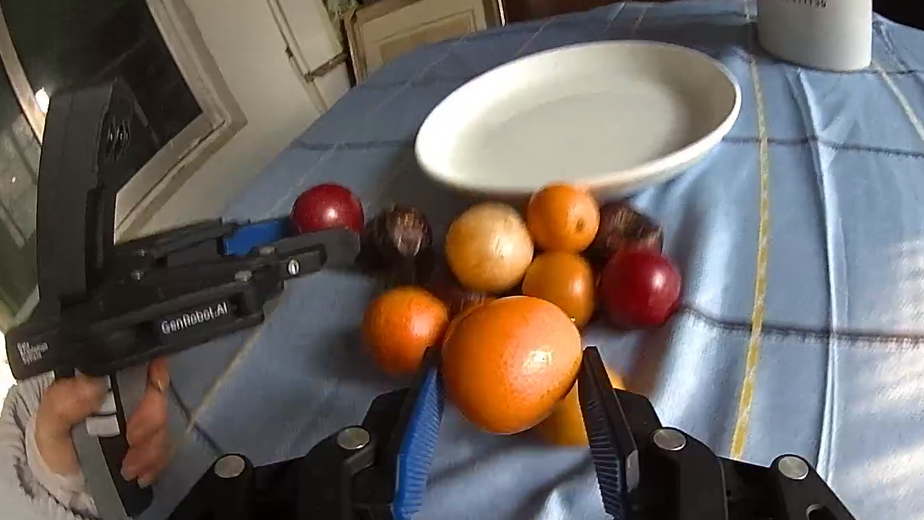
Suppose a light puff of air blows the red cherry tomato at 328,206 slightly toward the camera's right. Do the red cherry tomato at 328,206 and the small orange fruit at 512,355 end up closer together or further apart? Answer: closer together
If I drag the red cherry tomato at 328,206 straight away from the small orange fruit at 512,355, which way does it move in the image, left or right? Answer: left
